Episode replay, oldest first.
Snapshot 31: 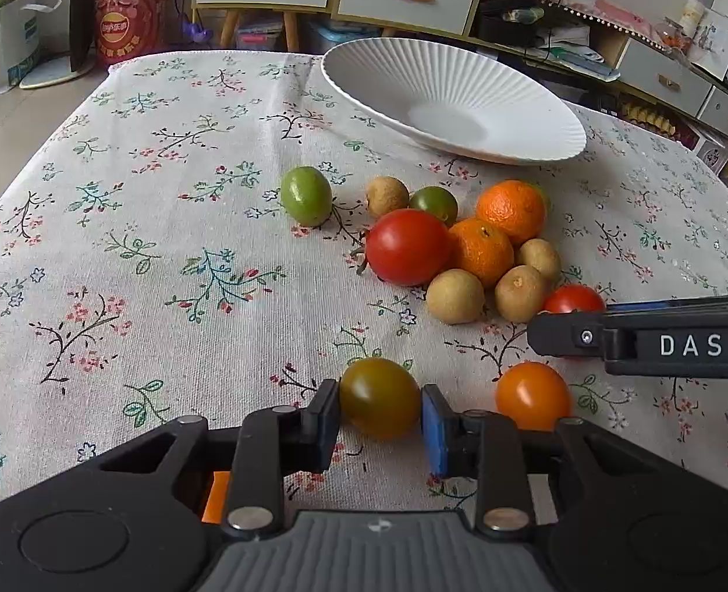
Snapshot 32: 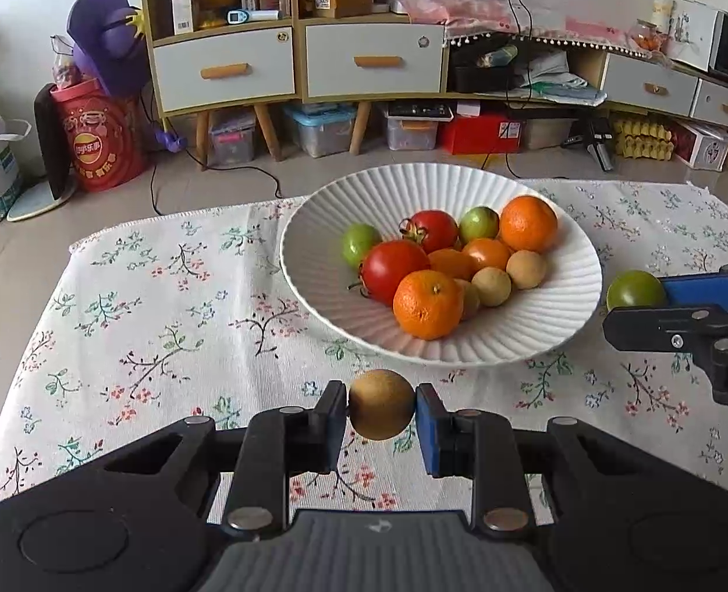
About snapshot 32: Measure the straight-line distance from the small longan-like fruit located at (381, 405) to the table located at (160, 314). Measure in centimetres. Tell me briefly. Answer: It comes to 20.9cm.
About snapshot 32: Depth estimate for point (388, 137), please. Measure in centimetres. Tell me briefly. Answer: 119.8cm from the camera.
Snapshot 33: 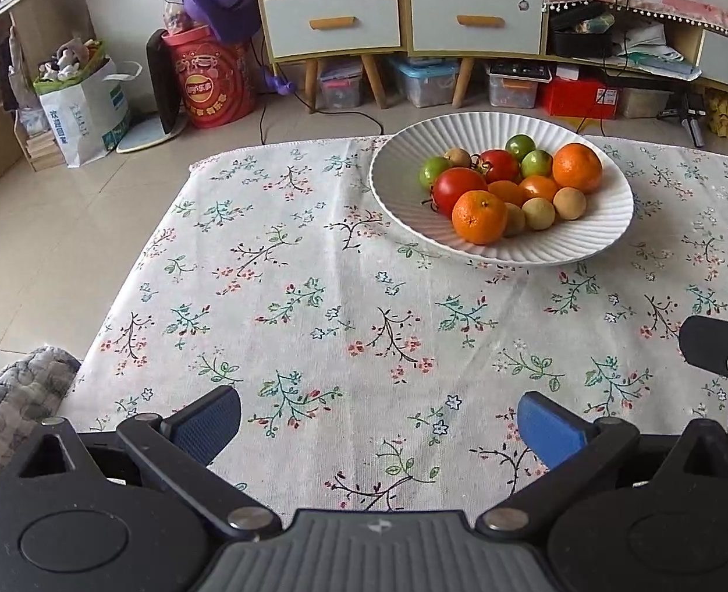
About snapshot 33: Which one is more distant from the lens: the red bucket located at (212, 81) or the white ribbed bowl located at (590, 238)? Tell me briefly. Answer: The red bucket is more distant.
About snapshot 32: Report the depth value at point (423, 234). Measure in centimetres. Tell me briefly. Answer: 28.6cm, roughly.
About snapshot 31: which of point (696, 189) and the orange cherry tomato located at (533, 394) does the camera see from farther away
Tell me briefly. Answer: Point (696, 189) is the more distant one.
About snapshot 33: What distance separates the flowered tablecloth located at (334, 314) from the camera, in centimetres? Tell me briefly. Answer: Looks like 29.0cm.
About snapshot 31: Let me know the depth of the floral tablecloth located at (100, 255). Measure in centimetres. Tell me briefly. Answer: Around 18.8cm.
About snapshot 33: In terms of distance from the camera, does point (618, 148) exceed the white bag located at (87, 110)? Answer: No
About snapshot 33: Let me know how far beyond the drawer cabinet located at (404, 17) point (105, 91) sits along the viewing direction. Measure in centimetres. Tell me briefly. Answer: Point (105, 91) is farther by 20.0cm.
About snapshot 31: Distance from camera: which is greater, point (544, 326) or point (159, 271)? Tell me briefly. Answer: Point (159, 271) is further.
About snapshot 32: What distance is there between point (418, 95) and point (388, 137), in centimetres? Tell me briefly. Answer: My estimate is 16.9cm.
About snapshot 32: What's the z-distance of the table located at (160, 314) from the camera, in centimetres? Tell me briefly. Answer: 28.1cm from the camera.
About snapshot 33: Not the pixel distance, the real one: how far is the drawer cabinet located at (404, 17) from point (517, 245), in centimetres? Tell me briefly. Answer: Looks like 96.2cm.
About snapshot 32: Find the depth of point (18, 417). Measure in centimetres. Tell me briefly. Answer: It's about 21.0cm away.
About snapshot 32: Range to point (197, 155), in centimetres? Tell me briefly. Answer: 111.4cm.
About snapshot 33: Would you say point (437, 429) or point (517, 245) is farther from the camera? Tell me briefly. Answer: point (517, 245)
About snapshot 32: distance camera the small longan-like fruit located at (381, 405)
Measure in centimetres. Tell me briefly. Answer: 13.6cm, roughly.
